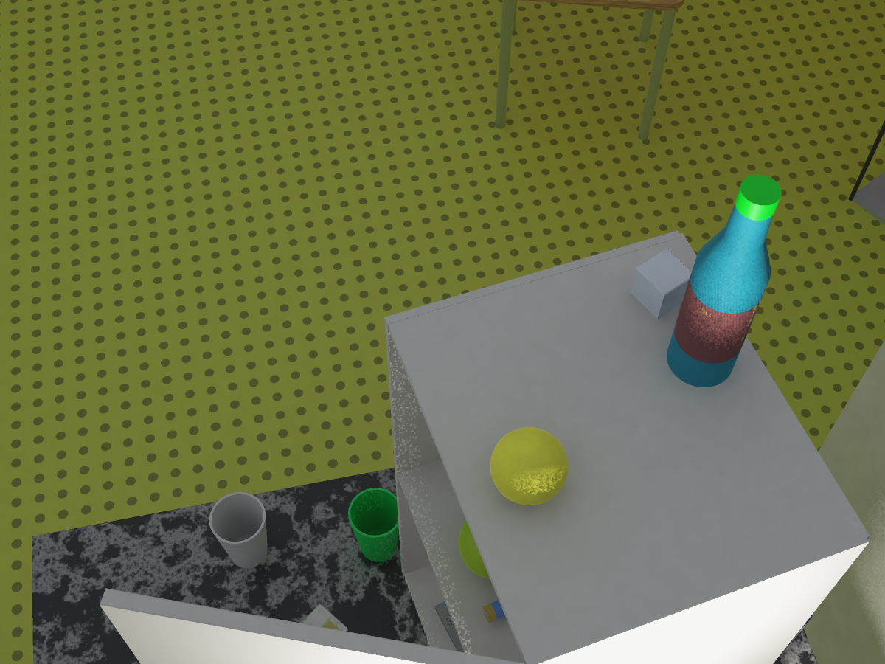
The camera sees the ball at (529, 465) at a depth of 3 feet.
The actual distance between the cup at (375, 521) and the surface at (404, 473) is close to 1 foot.
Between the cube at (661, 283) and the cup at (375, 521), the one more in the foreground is the cube.
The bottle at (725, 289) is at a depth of 3 feet.
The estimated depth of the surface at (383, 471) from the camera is 5 feet.
